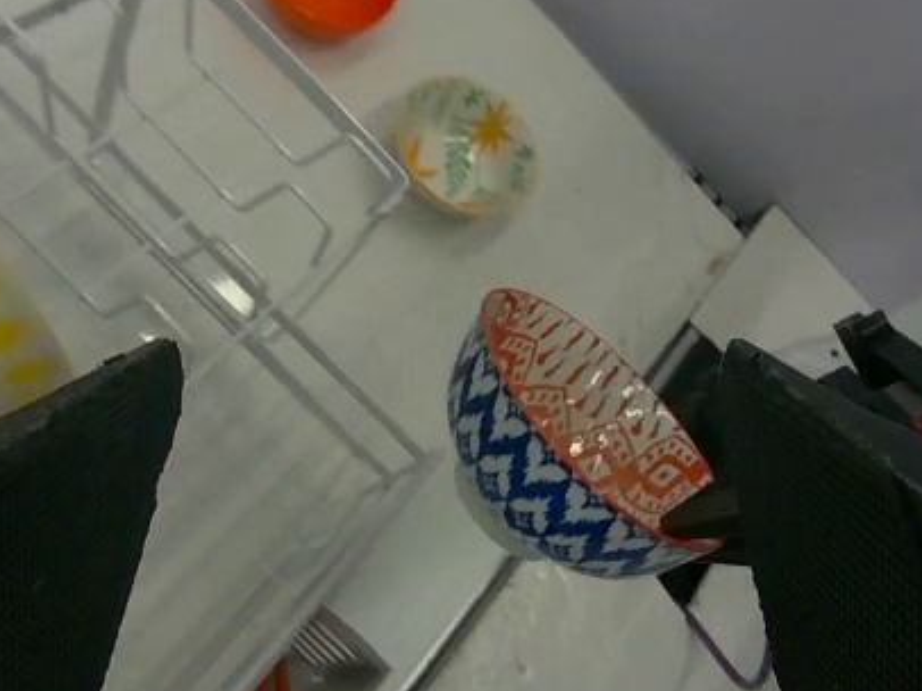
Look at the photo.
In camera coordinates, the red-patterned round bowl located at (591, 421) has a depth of 14.1 inches.
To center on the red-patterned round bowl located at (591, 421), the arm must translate right.
